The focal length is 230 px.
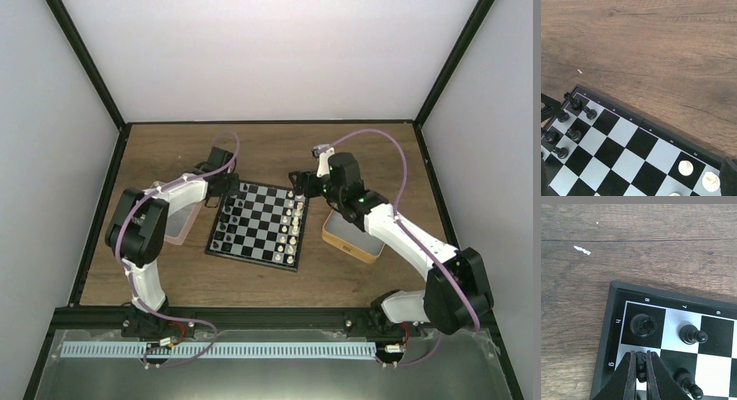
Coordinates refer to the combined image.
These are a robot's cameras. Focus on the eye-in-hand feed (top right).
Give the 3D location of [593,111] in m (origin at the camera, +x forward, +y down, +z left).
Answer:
(0.339, 0.019, 0.066)

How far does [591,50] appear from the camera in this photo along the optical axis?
0.439 metres

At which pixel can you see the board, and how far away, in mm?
[635, 149], 297 mm

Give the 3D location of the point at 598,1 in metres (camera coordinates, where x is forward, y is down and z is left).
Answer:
(0.515, -0.218, 0.092)

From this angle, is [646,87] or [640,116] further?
[646,87]

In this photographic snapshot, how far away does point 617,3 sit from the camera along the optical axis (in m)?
0.487

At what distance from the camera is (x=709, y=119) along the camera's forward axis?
0.304 meters

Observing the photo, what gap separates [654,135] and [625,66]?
14.4 cm

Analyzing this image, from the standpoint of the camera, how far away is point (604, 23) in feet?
1.537

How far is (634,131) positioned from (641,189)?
0.241ft

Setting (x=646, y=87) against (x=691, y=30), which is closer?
(x=646, y=87)

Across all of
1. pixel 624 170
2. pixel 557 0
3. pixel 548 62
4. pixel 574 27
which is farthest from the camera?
pixel 557 0

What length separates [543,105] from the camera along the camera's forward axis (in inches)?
16.08

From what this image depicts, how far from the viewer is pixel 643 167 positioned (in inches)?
11.11

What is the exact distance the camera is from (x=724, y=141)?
0.285 metres

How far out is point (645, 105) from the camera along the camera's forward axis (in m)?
0.344

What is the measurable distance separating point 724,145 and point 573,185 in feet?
0.635

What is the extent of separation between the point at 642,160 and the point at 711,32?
0.227 metres
